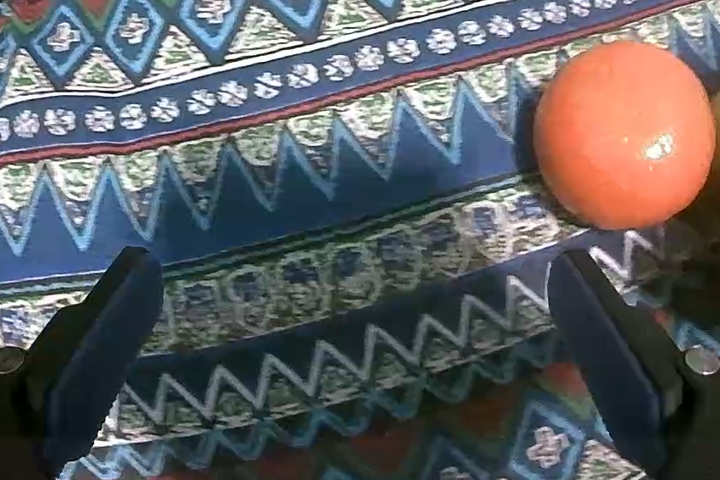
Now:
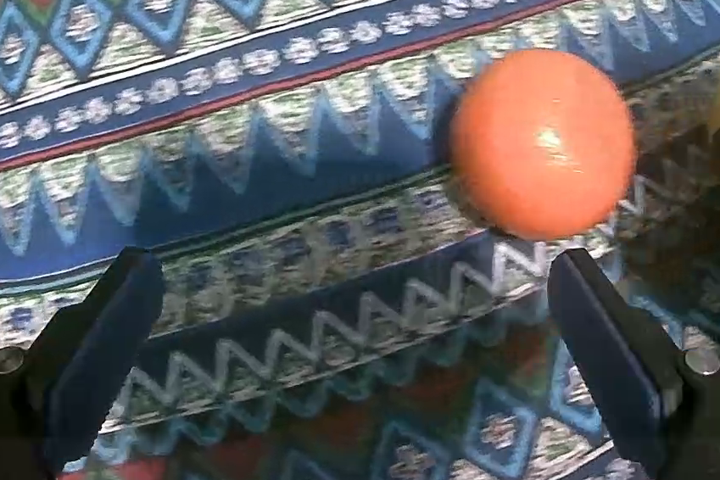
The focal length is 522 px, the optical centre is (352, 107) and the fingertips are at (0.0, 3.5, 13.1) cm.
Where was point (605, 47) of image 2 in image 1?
[709, 49]
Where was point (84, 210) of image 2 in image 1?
[217, 197]
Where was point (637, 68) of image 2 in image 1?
out of view
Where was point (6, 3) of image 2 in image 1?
out of view
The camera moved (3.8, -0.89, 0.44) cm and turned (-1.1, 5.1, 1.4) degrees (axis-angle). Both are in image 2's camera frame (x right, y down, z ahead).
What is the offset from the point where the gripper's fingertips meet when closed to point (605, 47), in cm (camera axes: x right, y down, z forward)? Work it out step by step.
Match in image 1: (709, 49)
Lens distortion: too large to triangulate
Depth: about 22.4 cm
Right of the camera: about 11.9 cm
Down from the camera: about -2.8 cm
From the fingertips = (right, down, depth) - fingertips = (11.9, -2.8, 22.4) - (0.0, 3.5, 13.1) = (11.9, -6.3, 9.3) cm
If I closed now, would that point be between the fingertips? no
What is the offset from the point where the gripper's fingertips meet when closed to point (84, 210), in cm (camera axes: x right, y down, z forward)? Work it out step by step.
Match in image 1: (217, 197)
Lens distortion: too large to triangulate
Depth: about 17.7 cm
Right of the camera: about -10.2 cm
Down from the camera: about 3.9 cm
From the fingertips = (right, down, depth) - fingertips = (-10.2, 3.9, 17.7) - (0.0, 3.5, 13.1) = (-10.2, 0.4, 4.6) cm
If I closed now, would that point be between the fingertips? no
